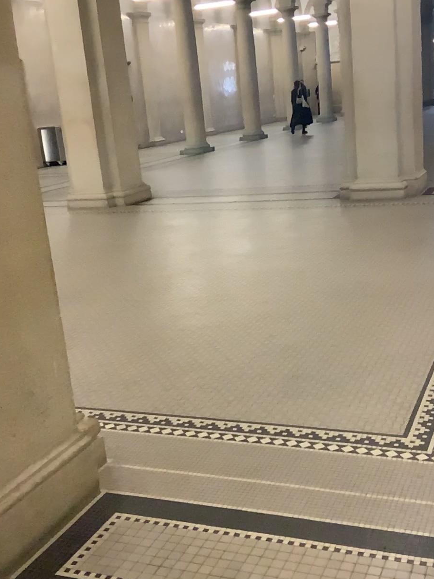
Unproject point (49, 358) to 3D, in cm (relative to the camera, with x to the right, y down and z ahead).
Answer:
(-62, 26, 284)

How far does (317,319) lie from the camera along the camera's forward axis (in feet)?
15.8

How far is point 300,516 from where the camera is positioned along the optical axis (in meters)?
2.72

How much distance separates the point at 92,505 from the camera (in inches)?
116

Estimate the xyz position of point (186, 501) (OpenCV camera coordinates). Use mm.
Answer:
(-118, 811, 2905)

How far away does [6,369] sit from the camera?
2.60 meters

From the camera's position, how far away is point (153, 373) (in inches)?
167

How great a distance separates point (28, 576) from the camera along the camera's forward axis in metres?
2.52

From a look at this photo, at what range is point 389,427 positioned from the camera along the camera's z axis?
3.33 meters

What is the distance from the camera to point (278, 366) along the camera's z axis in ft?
13.7

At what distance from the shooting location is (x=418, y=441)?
125 inches
